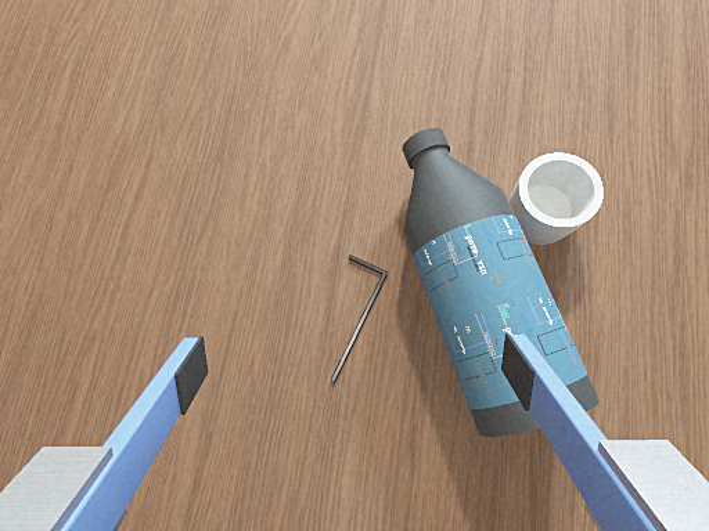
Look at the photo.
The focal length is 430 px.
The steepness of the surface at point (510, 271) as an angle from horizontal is 15 deg.
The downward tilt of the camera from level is 75 deg.
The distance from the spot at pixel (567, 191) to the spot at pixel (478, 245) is 11cm.
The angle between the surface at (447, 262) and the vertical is 54 deg.
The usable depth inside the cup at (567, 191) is 3cm.
